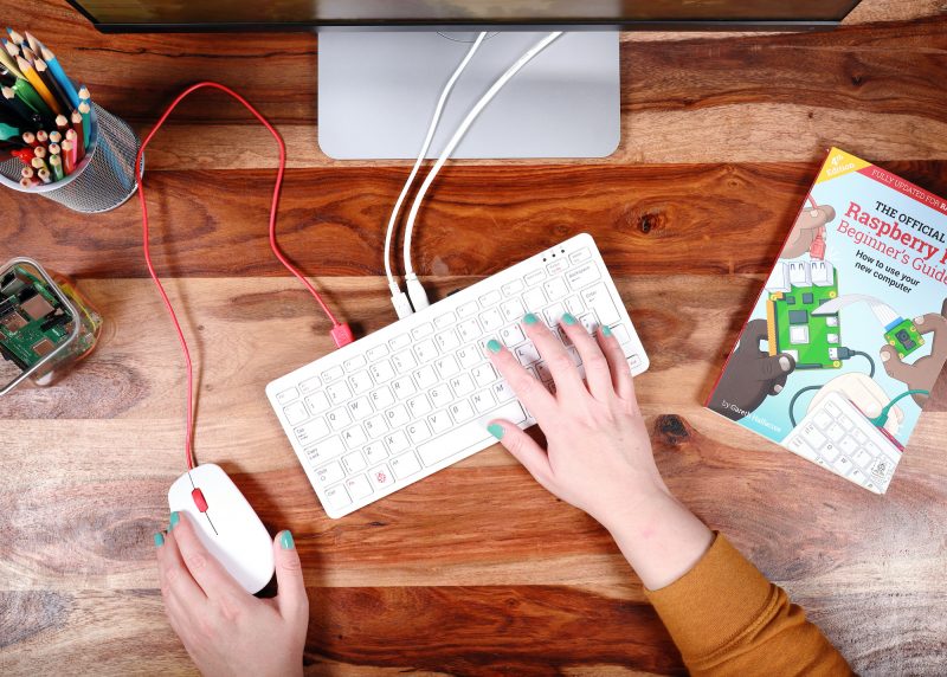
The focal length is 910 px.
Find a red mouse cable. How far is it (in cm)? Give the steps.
Location: (337, 327)
Opposite edges: (192, 465), (213, 82)
Span in pixels = √((213 − 192)² + (465 − 82)²) = 384 px
Actual span ≈ 30.9 cm
Distance from the camera = focal length × actual span ÷ span in pixels = 910 × 30.9 ÷ 384 = 73.2 cm
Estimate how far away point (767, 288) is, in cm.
74.4
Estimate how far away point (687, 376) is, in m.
0.748
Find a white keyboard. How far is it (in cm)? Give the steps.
Location: (437, 376)
Opposite edges: (302, 462), (607, 273)
Span in pixels = √((607 − 302)² + (462 − 273)²) = 359 px
Actual span ≈ 28.4 cm
Distance from the camera = focal length × actual span ÷ span in pixels = 910 × 28.4 ÷ 359 = 72.0 cm
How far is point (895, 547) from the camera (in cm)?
73.6
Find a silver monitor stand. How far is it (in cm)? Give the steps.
Location: (510, 126)
Opposite edges: (319, 92), (619, 97)
Span in pixels = √((619 − 319)² + (97 − 92)²) = 300 px
Actual span ≈ 24.6 cm
Distance from the camera = focal length × actual span ÷ span in pixels = 910 × 24.6 ÷ 300 = 74.6 cm
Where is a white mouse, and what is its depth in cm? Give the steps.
Location: (225, 523)
Opposite edges: (187, 471), (266, 582)
Span in pixels = √((266 − 187)² + (582 − 471)²) = 136 px
Actual span ≈ 10.9 cm
Distance from the camera = focal length × actual span ÷ span in pixels = 910 × 10.9 ÷ 136 = 72.9 cm
